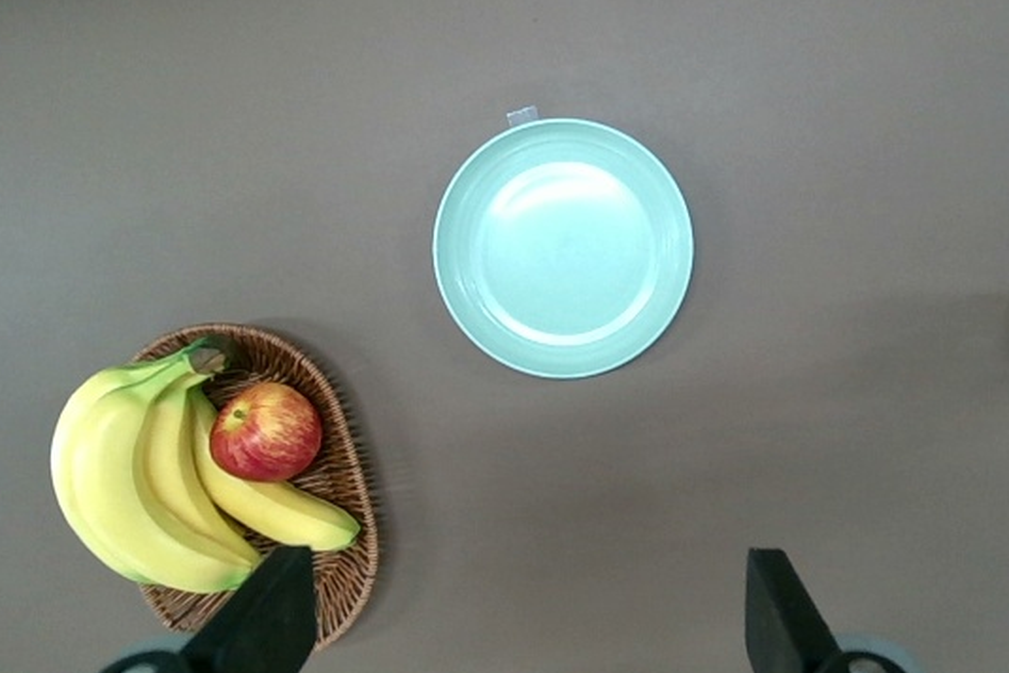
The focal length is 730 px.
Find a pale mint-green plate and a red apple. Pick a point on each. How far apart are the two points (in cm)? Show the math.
Pale mint-green plate: pixel (562, 227), depth ≈ 57.3 cm
Red apple: pixel (264, 438), depth ≈ 53.0 cm
Gap in the image plane ≈ 26.7 cm
Depth gap = 57.3 - 53.0 = 4.3 cm
Straight-line distance = √(gap in the image plane² + depth gap²) = √(26.7² + 4.3²) = 27.0 cm
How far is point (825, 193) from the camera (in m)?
0.566
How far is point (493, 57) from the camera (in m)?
0.574
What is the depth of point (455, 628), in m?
0.605
